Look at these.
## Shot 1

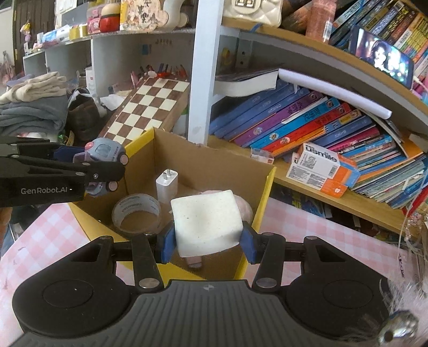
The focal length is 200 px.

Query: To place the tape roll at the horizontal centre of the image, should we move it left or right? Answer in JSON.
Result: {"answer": "right"}
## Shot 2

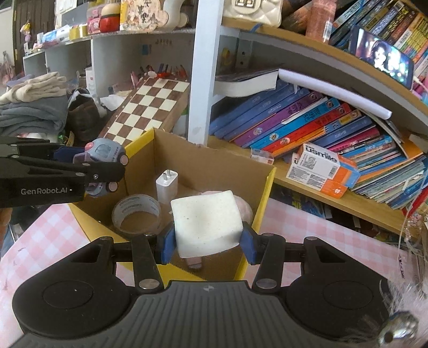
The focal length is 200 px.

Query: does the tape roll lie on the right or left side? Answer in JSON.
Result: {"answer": "left"}
